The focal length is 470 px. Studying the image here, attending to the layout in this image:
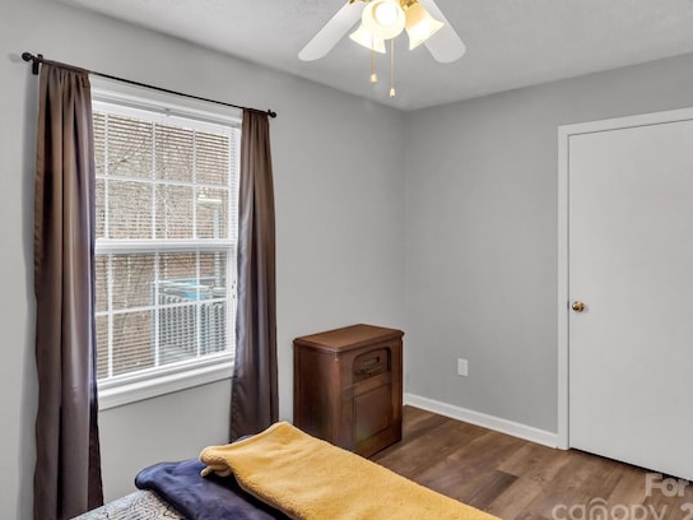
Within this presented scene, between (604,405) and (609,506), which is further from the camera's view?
(604,405)

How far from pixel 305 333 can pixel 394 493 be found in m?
1.80

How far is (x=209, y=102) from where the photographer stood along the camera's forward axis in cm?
267

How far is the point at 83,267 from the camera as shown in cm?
218

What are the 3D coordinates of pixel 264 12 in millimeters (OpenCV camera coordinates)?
(-383, -1164, 2193)

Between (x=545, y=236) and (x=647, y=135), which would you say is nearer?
(x=647, y=135)

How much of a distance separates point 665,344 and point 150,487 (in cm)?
275

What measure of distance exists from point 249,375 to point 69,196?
1339 millimetres

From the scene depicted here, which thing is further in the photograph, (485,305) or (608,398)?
(485,305)

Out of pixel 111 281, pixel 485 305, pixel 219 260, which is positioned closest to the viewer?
pixel 111 281

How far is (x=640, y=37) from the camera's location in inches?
93.6

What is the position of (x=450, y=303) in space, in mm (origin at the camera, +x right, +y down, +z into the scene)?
(834, 349, 3751)

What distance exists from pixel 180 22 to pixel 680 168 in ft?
9.25

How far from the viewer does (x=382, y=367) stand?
10.6 ft

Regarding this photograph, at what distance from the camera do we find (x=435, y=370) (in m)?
3.88

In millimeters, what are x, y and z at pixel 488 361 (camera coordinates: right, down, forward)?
(1071, 758, 3528)

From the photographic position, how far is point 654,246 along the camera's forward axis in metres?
2.71

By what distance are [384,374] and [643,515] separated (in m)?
1.61

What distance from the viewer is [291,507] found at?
1.40 m

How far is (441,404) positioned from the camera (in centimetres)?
383

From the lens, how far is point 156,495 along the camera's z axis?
161 centimetres

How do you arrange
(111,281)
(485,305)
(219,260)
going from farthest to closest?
1. (485,305)
2. (219,260)
3. (111,281)

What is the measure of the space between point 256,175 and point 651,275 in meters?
2.42
